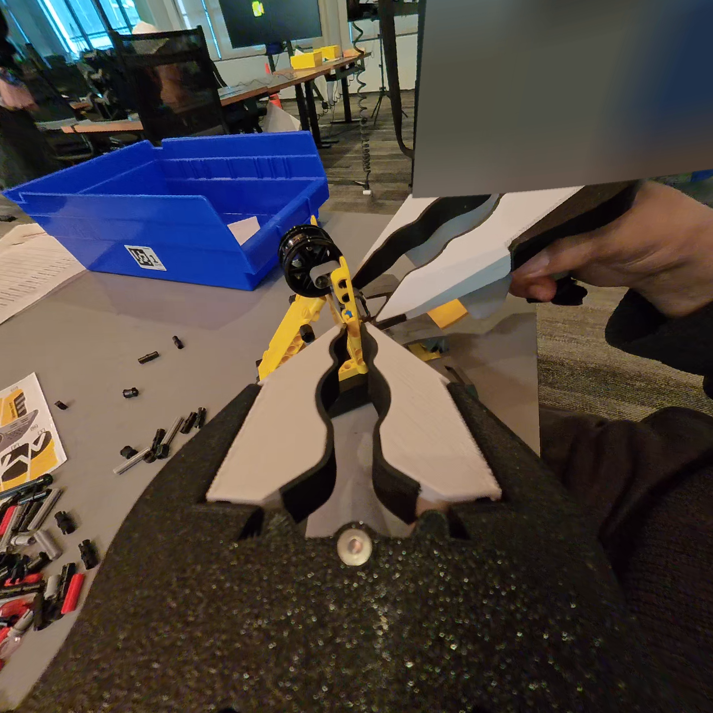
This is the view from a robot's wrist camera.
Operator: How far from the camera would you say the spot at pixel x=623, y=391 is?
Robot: Estimated at 101.4 cm.
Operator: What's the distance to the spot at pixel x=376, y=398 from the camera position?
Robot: That's 10.8 cm.
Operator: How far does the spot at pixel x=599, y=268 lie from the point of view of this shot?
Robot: Roughly 17.2 cm.
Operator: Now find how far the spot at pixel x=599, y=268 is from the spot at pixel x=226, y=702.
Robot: The distance is about 22.6 cm.
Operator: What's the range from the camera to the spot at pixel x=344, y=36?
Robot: Estimated at 496.1 cm.
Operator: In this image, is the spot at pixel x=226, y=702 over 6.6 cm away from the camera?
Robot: No
